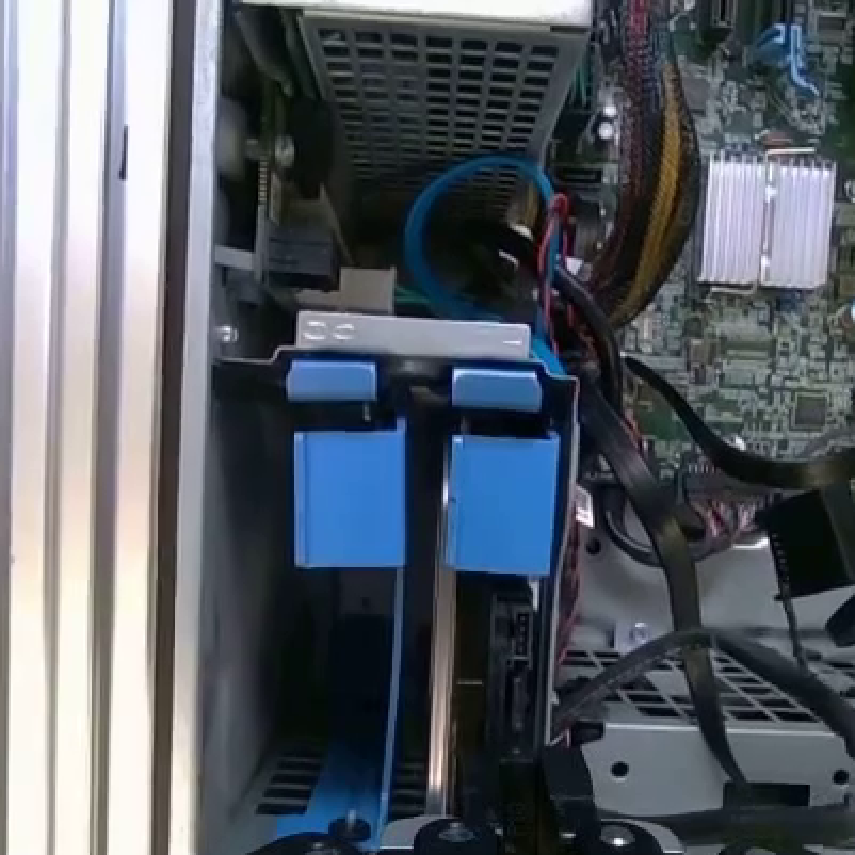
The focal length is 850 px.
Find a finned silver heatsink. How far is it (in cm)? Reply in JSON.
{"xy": [768, 203], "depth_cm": 28.4}
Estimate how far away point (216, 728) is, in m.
0.19
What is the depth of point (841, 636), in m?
0.29
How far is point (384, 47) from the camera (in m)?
0.16
